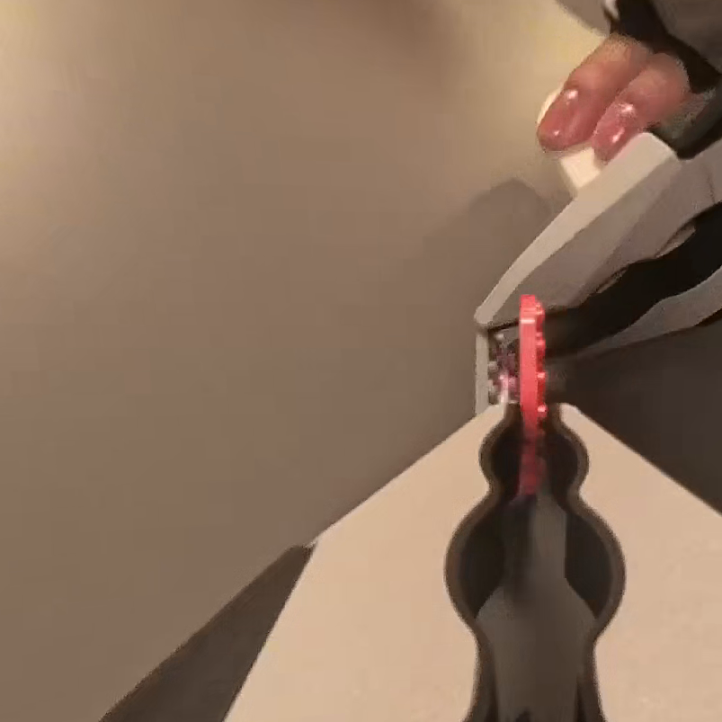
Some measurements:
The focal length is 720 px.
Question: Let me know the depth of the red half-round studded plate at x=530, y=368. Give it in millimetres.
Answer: 146 millimetres

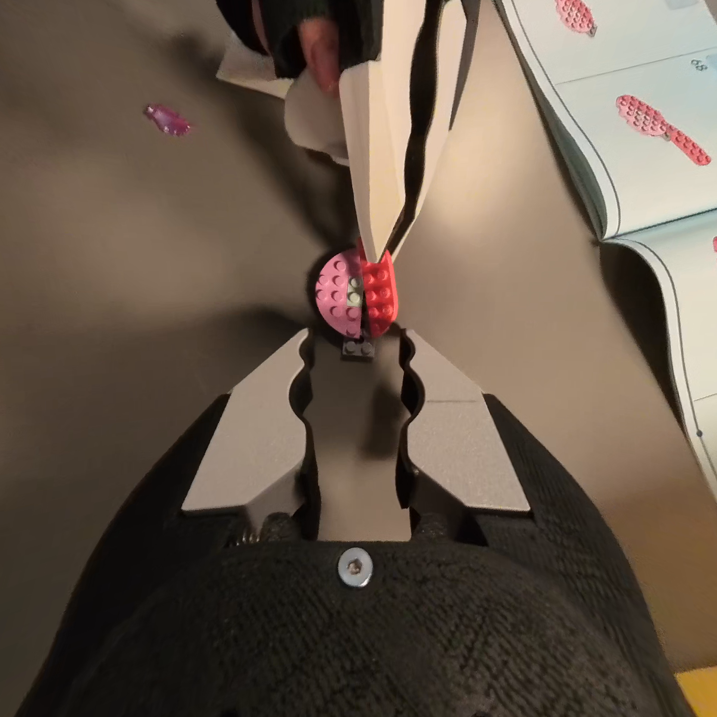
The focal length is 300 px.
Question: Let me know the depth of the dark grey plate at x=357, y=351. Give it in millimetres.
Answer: 152 millimetres

